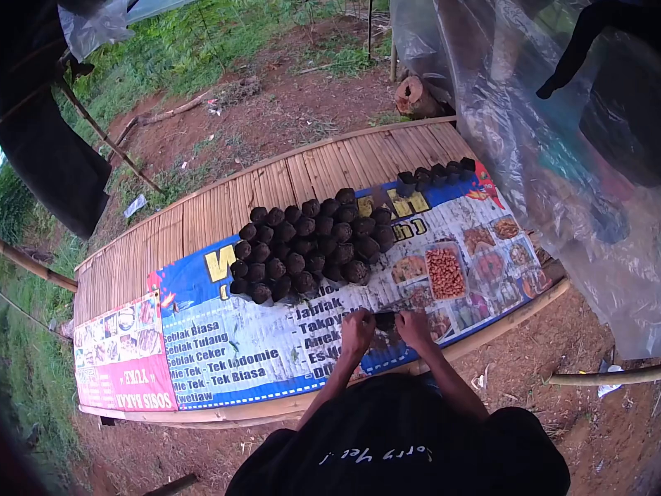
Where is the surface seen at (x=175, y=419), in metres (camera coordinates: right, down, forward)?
(-0.580, 0.607, 0.631)

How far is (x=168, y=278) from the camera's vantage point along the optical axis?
853mm

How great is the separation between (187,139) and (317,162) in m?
3.120

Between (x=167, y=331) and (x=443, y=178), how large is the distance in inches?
44.58

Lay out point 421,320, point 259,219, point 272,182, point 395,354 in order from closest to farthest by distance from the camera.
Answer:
point 421,320, point 395,354, point 259,219, point 272,182

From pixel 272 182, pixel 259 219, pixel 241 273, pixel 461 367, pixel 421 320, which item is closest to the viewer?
pixel 421 320

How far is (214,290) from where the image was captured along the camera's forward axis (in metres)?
0.805

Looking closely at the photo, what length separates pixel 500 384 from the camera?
44.76 inches

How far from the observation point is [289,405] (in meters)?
0.632

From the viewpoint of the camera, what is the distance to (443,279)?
66.8 centimetres

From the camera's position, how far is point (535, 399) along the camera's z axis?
3.400 feet

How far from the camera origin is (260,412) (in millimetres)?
628

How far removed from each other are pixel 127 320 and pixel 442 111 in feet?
5.960

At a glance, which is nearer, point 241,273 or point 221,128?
point 241,273

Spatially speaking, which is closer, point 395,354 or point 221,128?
point 395,354

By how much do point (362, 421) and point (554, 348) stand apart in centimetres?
170.7

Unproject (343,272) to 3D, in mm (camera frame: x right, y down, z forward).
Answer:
(35, 67, 704)

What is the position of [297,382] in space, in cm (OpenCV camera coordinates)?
(-10.2, 38.2, 64.8)

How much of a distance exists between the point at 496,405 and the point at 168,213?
2097mm

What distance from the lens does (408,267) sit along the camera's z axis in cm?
72.6

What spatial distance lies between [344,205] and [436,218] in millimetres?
306

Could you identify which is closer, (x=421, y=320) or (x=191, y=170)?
(x=421, y=320)

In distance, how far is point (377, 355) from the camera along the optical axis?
2.133 feet
